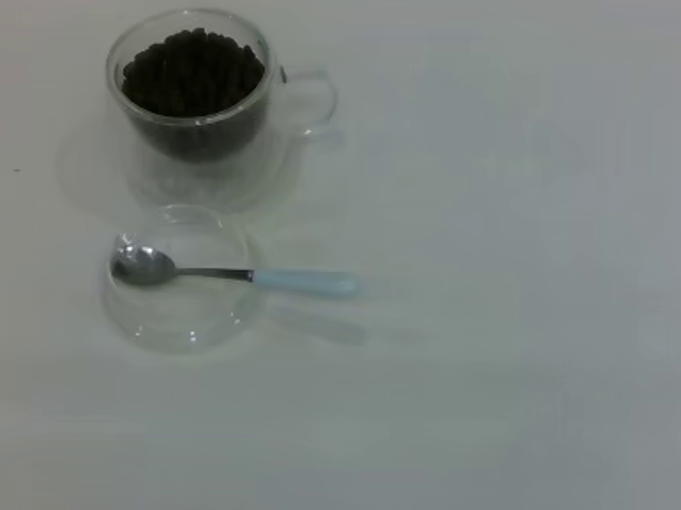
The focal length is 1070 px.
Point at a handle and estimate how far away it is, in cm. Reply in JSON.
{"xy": [329, 285], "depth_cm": 57.1}
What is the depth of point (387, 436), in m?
0.523
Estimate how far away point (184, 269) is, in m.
0.577
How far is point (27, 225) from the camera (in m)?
0.593
